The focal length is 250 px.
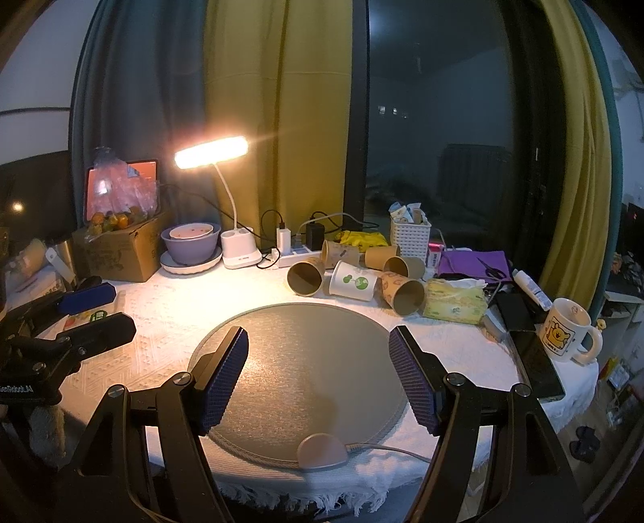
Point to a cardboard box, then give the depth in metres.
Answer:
(121, 250), 0.442 metres

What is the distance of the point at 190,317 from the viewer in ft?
1.328

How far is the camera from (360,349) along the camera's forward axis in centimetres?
35.2

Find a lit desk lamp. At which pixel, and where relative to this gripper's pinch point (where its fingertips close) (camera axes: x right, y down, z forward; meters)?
[238,250], offset (-0.213, -0.073, 0.497)

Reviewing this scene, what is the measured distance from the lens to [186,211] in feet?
2.100

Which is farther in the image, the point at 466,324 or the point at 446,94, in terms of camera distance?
the point at 446,94

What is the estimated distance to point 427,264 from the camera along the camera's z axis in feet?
2.017

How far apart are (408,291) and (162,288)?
1.715 feet

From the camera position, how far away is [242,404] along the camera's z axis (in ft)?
0.832

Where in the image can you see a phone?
[535,358]

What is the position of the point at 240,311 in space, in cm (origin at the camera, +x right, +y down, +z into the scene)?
(-14.4, 8.7, 43.6)

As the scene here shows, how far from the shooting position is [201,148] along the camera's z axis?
1.328ft

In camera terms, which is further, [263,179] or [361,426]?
[263,179]

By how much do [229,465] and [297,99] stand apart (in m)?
0.682

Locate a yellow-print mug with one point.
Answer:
[570, 332]

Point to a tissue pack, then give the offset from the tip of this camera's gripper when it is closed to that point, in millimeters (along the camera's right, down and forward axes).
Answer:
[457,302], offset (244, 32, 256)

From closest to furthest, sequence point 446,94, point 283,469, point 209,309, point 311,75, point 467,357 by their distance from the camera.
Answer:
1. point 283,469
2. point 467,357
3. point 209,309
4. point 311,75
5. point 446,94

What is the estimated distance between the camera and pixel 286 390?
0.279 meters

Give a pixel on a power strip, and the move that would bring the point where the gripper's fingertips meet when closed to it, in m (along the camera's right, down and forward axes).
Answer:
(298, 252), offset (-0.054, -0.067, 0.515)

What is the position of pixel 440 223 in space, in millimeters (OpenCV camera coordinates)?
(464, -155, 856)

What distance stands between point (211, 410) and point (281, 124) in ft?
2.003

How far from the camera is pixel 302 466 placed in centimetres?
18.0

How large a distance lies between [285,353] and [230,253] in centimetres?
36.8
